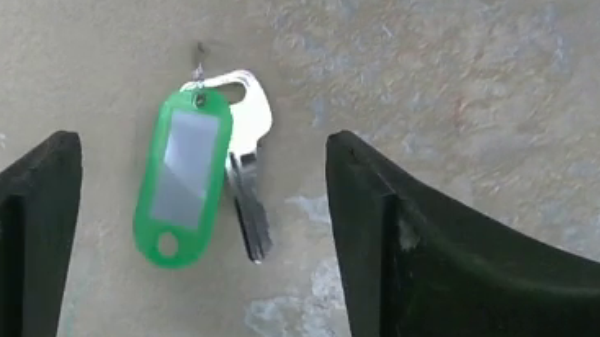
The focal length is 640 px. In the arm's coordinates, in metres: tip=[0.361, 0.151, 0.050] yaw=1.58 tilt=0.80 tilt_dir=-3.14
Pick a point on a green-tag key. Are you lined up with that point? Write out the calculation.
Green-tag key: pixel (185, 179)
Going straight down, the gripper lands at: (204, 123)
Offset right in the picture ≈ -0.005 m
Offset up in the picture ≈ -0.016 m
Picture right, in the arm's axes = (cos(yaw), sin(yaw)) = (cos(1.58), sin(1.58)) = (-0.009, 1.000)
Picture up, in the arm's axes = (-sin(yaw), cos(yaw)) = (-1.000, -0.009)
Move = offset right * picture right + offset up * picture up = -0.005 * (-0.009, 1.000) + (-0.016) * (-1.000, -0.009) = (0.016, -0.005) m
Target = tip + move = (0.361, 0.151) + (0.016, -0.005) = (0.377, 0.146) m
Distance to move = sqrt(0.016^2 + (-0.005)^2) = 0.017 m
Lined up (within 0.02 m)? 0.017 < 0.02, so yes
